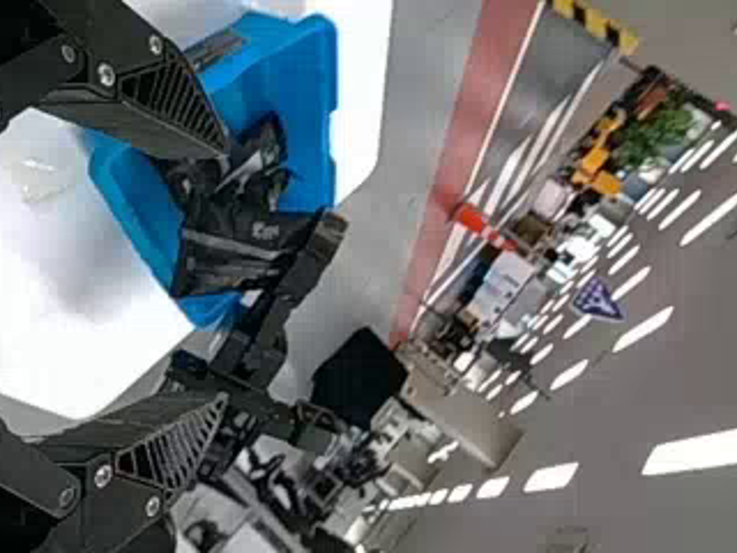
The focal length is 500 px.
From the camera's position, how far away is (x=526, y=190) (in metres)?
8.051

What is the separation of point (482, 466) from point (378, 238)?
15.355 feet

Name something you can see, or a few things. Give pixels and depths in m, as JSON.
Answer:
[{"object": "orange cone", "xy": [475, 220], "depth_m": 5.181}]

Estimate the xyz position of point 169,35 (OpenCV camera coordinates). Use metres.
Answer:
(-0.156, -0.190, 0.399)

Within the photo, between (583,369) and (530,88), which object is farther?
(583,369)

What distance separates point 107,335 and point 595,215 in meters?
10.729

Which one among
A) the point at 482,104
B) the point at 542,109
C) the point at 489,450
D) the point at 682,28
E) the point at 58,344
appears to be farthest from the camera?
the point at 489,450

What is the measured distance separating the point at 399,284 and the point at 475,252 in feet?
9.426

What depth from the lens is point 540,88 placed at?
4.751 meters

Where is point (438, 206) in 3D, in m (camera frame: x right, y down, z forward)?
(0.669, -0.664, 4.673)

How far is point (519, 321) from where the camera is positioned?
9.321m

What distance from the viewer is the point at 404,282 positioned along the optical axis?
5662 mm

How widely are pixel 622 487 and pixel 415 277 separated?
3.127 m

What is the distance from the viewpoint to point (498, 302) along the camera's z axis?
8742 mm

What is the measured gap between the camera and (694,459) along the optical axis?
124.82 inches

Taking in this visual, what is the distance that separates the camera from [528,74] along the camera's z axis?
4.161 metres

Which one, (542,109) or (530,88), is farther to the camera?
(542,109)

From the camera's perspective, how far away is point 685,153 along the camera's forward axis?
1004.6cm
